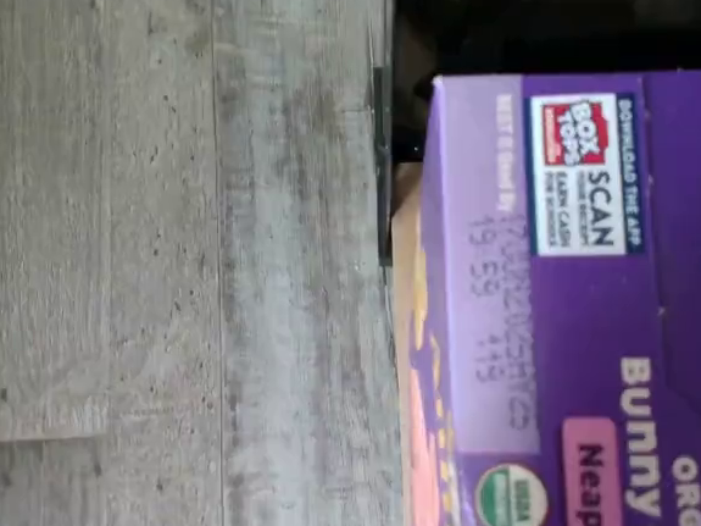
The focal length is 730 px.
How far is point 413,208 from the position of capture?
12.41 inches

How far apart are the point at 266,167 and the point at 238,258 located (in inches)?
2.03

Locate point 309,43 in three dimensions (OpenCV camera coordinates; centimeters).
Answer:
(-2.3, -12.2, 41.5)

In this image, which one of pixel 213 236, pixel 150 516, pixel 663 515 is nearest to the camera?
pixel 663 515

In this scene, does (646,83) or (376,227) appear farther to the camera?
(376,227)

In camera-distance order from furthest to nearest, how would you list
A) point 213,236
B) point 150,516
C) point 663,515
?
point 213,236 > point 150,516 > point 663,515

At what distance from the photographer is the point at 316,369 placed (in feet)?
1.24

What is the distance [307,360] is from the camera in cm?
38.0

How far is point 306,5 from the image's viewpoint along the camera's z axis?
41.9 centimetres

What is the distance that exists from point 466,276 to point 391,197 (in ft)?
0.67

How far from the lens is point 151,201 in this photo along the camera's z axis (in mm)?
399

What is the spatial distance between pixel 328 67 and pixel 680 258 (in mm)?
329

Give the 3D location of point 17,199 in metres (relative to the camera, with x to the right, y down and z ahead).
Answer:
(-0.177, -0.033, 0.402)

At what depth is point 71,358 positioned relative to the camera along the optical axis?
384mm

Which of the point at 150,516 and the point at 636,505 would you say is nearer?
the point at 636,505

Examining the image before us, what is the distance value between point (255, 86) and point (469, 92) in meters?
0.31

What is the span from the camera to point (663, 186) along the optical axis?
4.28 inches

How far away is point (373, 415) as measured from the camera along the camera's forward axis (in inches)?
14.72

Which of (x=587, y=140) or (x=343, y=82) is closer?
(x=587, y=140)

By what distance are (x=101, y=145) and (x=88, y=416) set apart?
144 millimetres

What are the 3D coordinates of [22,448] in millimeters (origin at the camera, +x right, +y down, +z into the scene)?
(-165, 93, 376)

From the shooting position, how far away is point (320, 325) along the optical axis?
384mm

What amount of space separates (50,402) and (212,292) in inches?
3.84
